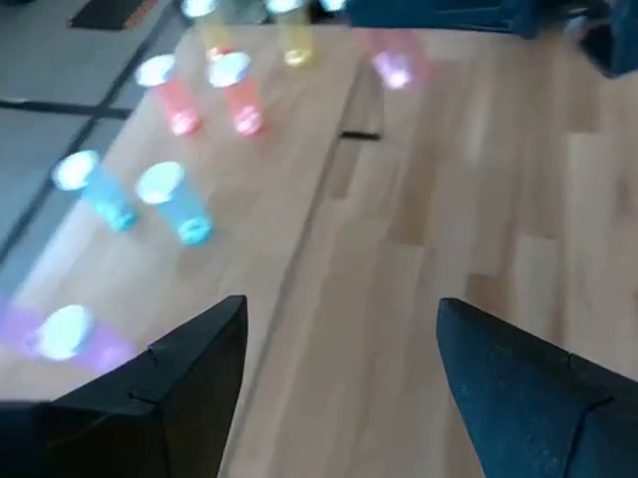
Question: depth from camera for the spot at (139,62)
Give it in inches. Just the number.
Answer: 84.4

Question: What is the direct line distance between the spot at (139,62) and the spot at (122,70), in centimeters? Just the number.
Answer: 8.8

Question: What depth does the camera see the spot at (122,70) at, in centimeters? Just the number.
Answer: 212.7

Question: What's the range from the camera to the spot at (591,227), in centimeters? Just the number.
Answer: 42.1

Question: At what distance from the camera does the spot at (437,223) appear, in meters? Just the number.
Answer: 0.452

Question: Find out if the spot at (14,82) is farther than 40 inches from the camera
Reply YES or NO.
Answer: YES

